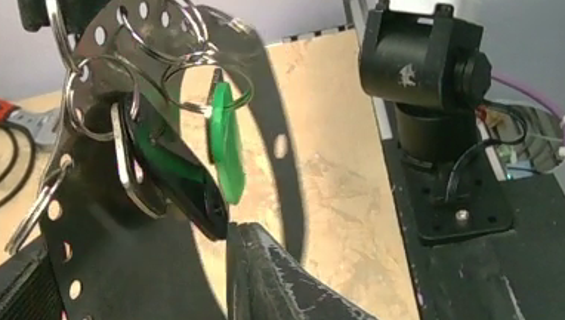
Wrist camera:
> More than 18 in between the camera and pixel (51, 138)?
yes
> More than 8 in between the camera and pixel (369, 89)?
yes
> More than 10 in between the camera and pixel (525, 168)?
yes
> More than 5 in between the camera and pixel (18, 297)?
no
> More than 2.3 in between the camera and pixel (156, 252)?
yes
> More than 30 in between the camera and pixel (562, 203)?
no
